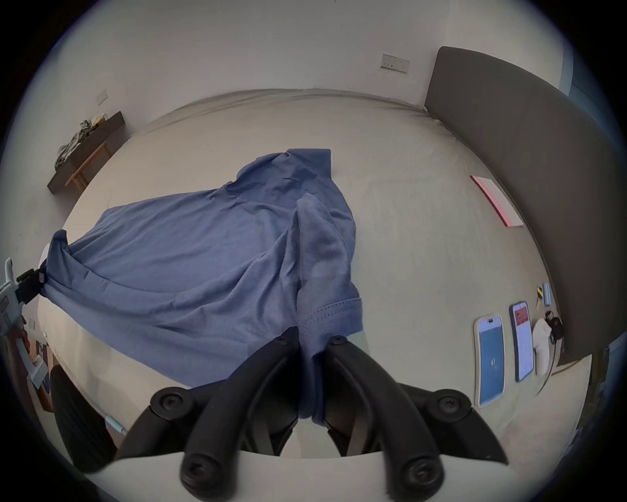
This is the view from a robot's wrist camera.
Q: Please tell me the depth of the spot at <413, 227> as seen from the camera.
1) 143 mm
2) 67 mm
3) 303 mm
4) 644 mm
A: 3
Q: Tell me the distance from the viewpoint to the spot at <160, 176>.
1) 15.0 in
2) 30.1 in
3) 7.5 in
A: 1
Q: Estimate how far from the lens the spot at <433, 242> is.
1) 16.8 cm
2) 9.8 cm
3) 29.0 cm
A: 3
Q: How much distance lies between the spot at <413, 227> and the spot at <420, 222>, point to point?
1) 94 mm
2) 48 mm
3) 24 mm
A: 3
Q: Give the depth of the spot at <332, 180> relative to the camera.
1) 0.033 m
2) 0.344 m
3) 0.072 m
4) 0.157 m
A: 2
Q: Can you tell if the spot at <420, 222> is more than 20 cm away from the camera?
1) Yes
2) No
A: 1
